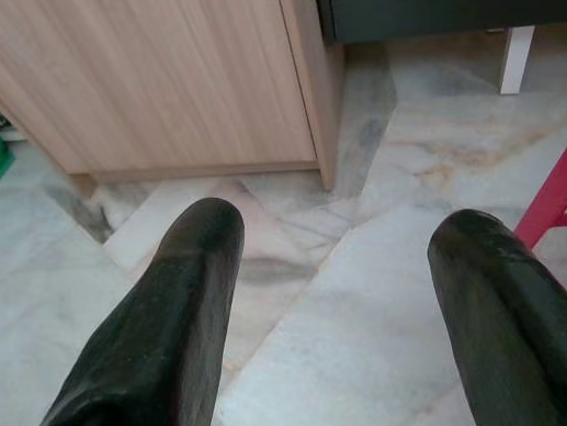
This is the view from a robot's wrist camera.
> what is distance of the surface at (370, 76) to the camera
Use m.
1.069 metres.
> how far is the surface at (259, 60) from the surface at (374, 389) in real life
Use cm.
50.7 centimetres.
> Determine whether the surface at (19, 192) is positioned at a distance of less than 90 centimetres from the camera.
No.
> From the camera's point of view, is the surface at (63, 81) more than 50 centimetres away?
Yes.
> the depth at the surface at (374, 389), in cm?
63.6 centimetres.
